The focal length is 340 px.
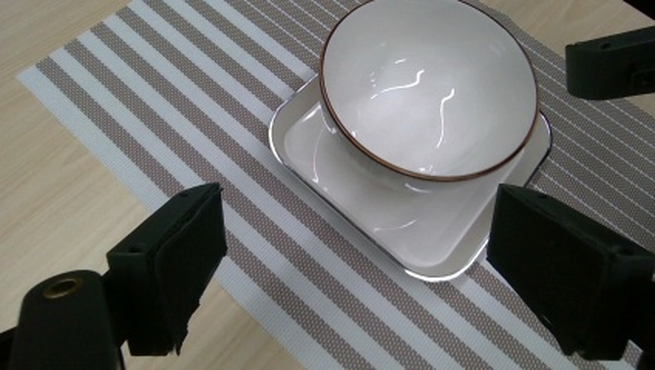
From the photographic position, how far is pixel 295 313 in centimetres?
19.8

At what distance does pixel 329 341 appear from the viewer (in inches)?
7.64

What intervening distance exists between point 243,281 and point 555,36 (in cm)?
31.2

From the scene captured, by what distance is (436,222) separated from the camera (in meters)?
0.218

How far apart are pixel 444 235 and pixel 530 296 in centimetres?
13.8

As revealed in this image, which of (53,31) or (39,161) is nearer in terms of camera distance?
(39,161)

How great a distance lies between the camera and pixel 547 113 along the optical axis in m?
0.253

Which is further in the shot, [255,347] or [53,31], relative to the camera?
[53,31]

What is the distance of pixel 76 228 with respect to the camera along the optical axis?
205mm

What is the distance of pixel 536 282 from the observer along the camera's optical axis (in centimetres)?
7.9

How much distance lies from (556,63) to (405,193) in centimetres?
17.5

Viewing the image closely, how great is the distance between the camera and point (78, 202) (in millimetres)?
210

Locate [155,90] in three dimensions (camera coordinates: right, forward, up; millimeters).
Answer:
(-123, 239, 68)

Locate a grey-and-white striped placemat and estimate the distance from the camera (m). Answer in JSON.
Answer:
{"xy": [153, 99], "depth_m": 0.236}

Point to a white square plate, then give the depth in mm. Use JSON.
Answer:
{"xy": [400, 227], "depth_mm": 216}

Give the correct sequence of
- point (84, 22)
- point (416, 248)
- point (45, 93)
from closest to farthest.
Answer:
point (416, 248), point (45, 93), point (84, 22)

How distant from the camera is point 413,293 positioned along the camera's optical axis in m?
0.205

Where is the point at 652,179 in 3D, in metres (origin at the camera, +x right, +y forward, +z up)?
(0.234, 0.240, 0.004)

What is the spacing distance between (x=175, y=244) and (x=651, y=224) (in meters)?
0.300
